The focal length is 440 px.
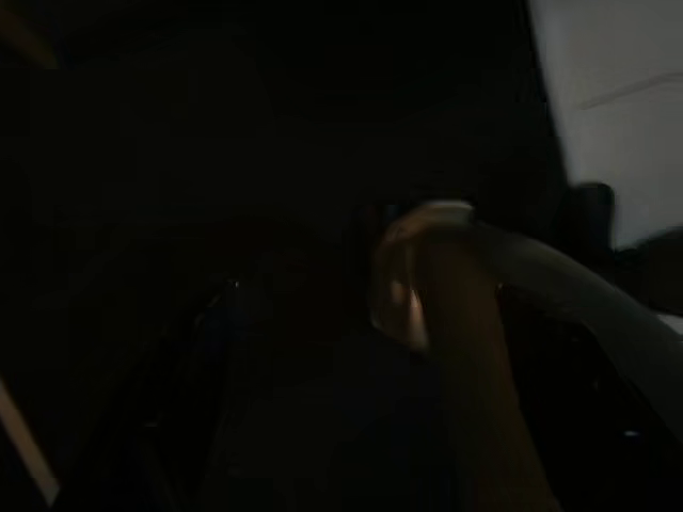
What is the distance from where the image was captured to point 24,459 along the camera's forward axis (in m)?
0.56

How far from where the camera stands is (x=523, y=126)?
55.6 centimetres

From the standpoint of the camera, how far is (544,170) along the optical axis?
572mm

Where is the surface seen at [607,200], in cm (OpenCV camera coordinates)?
(35.4, -7.1, 57.8)

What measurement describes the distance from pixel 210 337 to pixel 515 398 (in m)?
0.07

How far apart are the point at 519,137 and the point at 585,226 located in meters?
0.15

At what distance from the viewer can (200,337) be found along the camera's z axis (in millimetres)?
84

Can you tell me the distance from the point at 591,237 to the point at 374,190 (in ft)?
0.98

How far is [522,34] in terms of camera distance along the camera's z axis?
1.762ft

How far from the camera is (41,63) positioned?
1.614 ft

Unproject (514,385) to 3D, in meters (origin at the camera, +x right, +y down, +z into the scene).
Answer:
(0.039, 0.030, 0.099)

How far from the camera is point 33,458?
0.56m

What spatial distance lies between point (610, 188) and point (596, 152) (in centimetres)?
5.4

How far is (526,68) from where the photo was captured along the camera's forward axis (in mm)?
543

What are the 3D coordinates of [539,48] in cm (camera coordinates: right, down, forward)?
(24.6, -25.8, 54.2)

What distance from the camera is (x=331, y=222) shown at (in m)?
0.55
